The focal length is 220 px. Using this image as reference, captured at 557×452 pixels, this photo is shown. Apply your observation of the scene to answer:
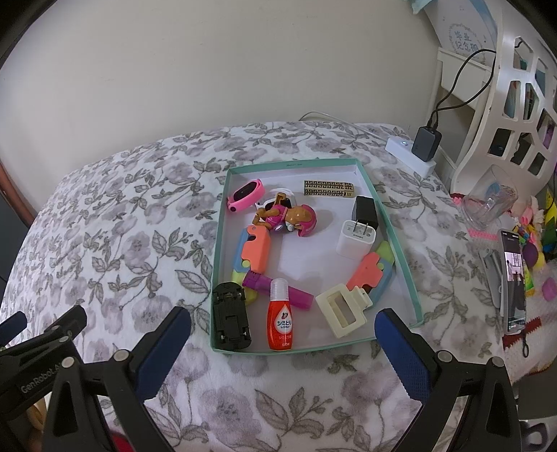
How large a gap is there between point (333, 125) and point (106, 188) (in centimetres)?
61.3

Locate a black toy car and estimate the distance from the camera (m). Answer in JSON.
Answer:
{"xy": [229, 320], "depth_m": 0.208}

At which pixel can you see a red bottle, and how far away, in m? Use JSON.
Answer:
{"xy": [280, 320], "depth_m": 0.205}

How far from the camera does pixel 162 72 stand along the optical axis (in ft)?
1.427

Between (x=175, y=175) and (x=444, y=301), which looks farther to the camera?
(x=175, y=175)

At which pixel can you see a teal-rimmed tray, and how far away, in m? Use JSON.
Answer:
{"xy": [392, 238], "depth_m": 0.266}

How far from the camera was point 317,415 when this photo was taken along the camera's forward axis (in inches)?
6.33

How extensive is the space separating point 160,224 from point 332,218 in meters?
0.282

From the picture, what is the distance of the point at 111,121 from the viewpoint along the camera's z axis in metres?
0.513

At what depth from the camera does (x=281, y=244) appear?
297mm

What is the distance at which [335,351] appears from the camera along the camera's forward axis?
0.673 ft

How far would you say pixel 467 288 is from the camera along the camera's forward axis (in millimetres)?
226

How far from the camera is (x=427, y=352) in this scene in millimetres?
60

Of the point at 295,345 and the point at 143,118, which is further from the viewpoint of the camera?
the point at 143,118

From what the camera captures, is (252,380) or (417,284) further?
(417,284)

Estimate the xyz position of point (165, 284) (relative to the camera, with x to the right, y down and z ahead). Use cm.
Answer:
(-15.8, 7.8, 27.2)

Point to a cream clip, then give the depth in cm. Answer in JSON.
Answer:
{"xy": [344, 308], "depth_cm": 20.8}

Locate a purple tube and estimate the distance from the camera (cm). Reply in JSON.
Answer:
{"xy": [299, 296], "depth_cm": 23.3}

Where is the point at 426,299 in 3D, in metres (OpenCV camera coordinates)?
(0.192, 0.092, 0.228)

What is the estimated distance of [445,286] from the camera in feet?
0.771

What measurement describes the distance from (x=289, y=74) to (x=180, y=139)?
336 millimetres

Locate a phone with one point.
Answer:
(515, 285)

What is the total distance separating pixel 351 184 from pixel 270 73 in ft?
1.212
